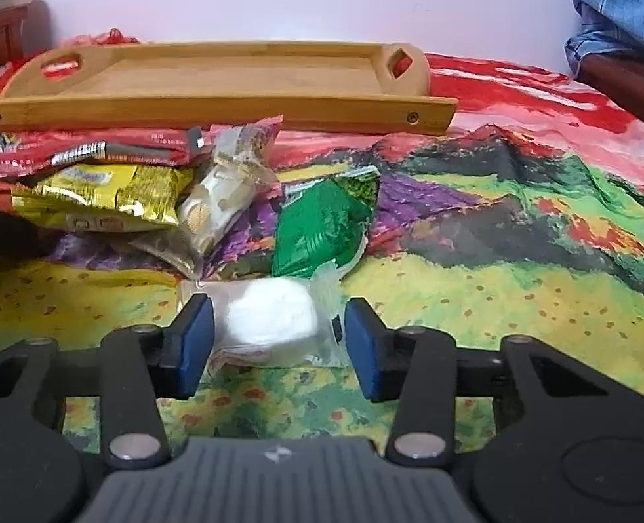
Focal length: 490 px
Calculate the distance from the spot at (580, 244) to the spot at (346, 223). Give it in centimeters. Leave out the unit.
12.4
Calculate the distance from the spot at (401, 278) to the spot at (192, 98). Give it in centimeters. Leave out the unit.
19.5
Calculate the distance from the spot at (381, 227) to the spot at (79, 27). Give it in centimeters. Leave out the unit.
79.5
What depth would a depth sensor at the camera report for the spot at (401, 278)? Give it in centimeters. Leave out the unit.
20.3
Find the depth of the spot at (381, 227). Give it in centimeters. Leave out the unit.
22.9
Check whether the distance from the camera to the spot at (346, 223) exceeds 10 cm. Answer yes or no.
Yes
For the spot at (580, 244) and the spot at (540, 320), which is farther from the camera?
spot at (580, 244)
Which lies at a shorter distance from the camera: the spot at (192, 98) or the spot at (79, 27)?
spot at (192, 98)
